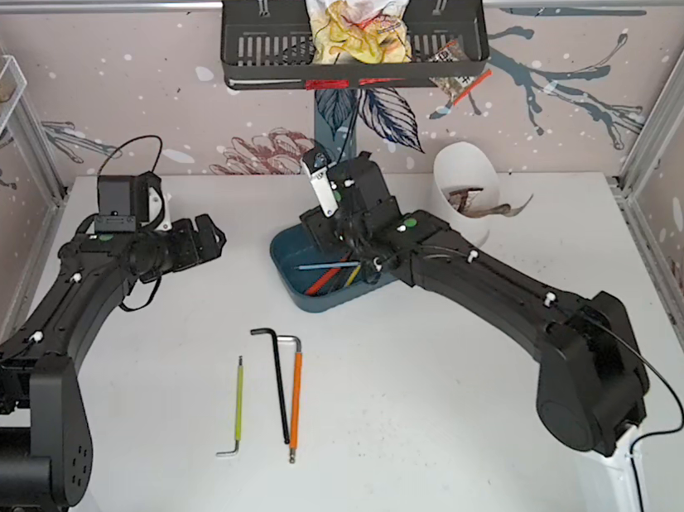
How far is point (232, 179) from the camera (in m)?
1.278
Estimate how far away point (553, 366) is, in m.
0.529
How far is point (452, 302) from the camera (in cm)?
66.2
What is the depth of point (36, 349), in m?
0.505
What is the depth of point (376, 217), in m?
0.726
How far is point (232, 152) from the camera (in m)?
1.236
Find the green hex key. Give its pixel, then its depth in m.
(241, 374), 0.964 m
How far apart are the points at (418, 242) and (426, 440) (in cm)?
37.5
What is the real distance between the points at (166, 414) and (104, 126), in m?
0.586
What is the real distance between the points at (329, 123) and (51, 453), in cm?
85.3
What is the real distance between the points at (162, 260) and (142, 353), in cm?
26.8
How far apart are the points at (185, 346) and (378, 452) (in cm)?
35.7
